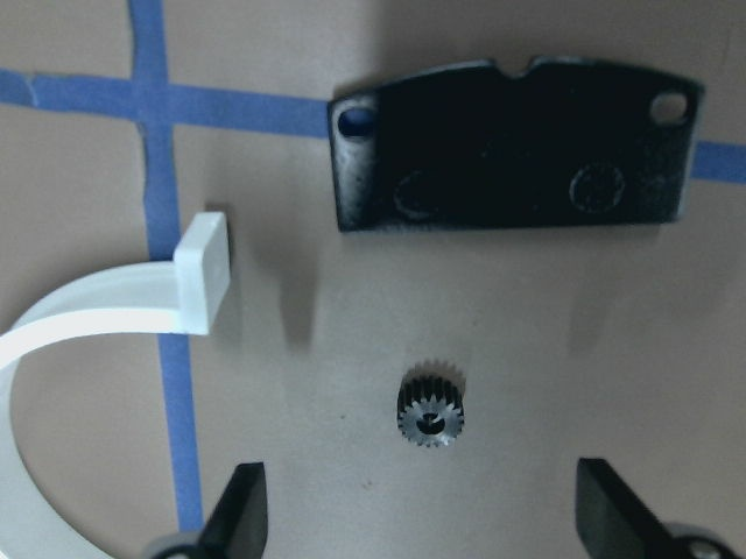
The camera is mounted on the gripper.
please estimate depth for the black plate located at [513, 144]
Measure in mm. Answer in JSON.
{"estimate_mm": 133}
What length does the black plate located at [513, 144] have, in mm? Answer in JSON.
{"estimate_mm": 89}
How far from the camera would you say the white strip located at [105, 304] is, in mm? Answer in JSON.
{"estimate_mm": 146}
Edge to edge, how wide is the black plate located at [513, 144], in mm? Answer in JSON.
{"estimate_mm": 38}
